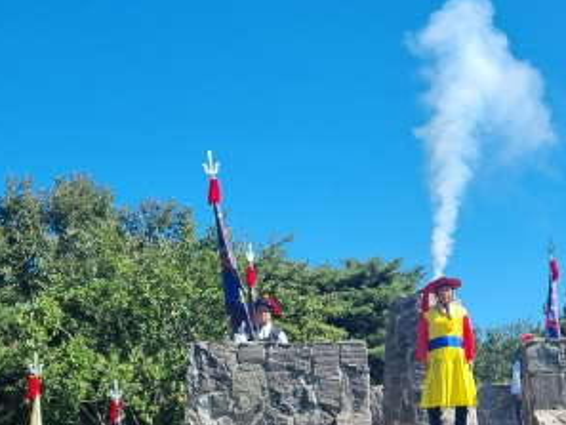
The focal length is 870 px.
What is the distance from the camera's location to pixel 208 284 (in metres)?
21.0

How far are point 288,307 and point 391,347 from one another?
442 inches

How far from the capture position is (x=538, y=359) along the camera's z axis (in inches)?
399

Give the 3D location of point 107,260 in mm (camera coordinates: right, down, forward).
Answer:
(-4295, 1200, 21658)

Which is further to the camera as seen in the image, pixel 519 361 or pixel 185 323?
pixel 185 323

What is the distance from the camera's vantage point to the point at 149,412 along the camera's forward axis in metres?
18.7

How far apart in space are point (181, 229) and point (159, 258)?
4464 mm

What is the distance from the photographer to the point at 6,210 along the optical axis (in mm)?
25619

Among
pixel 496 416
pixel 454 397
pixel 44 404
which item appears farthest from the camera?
pixel 44 404

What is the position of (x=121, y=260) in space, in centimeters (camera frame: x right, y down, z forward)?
(-380, 115, 2076)

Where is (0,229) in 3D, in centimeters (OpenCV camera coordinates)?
(-761, 50, 2404)

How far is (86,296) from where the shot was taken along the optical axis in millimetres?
19917

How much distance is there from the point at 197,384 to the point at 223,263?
7.27 ft

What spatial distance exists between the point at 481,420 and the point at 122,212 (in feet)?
55.6

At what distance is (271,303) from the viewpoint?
13.2m

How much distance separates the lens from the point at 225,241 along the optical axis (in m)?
12.1

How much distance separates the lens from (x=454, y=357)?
1036cm

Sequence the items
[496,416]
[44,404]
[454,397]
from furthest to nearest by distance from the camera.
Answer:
[44,404], [496,416], [454,397]

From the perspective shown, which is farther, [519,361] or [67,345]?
[67,345]

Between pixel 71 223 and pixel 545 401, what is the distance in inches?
735

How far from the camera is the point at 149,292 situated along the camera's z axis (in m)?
19.7

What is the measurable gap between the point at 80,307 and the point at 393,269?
1551cm

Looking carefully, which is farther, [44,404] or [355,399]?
[44,404]
